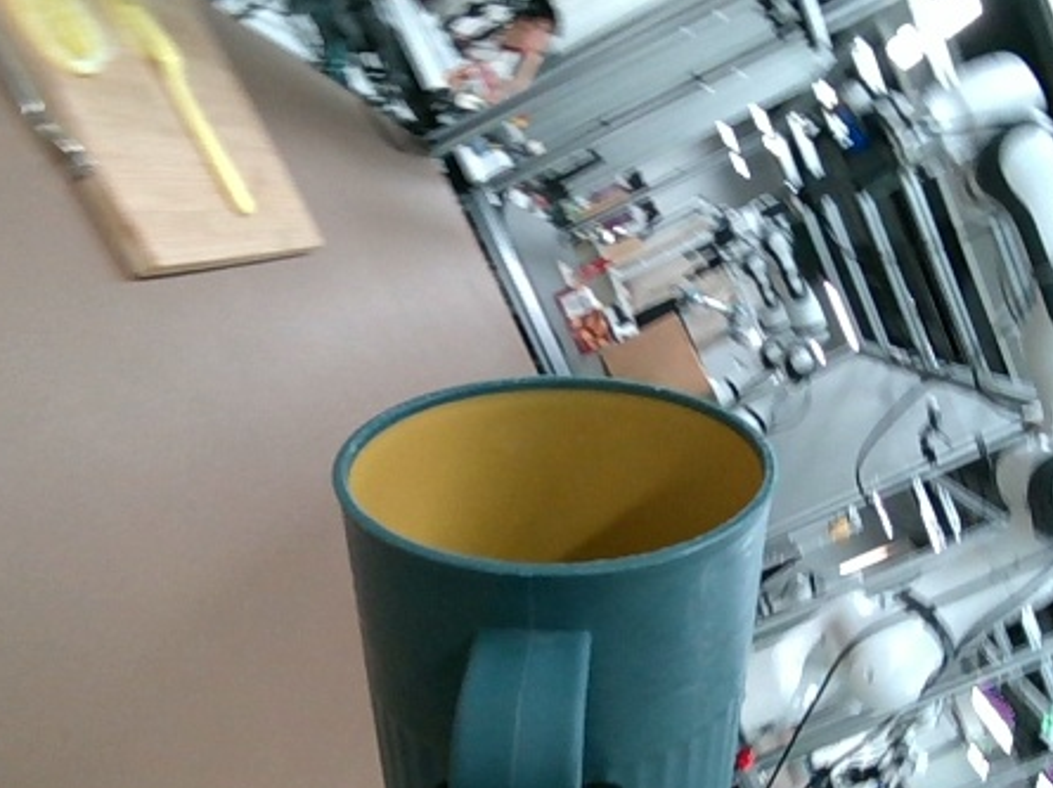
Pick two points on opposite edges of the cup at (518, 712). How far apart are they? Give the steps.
Real size ≈ 6.8 cm
Opposite edges: (377, 736), (741, 676)
Size in pixels = sqrt((741 - 377)^2 + (736 - 676)^2) = 369 px
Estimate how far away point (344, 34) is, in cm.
131.3
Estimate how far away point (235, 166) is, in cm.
71.6
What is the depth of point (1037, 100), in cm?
104.3
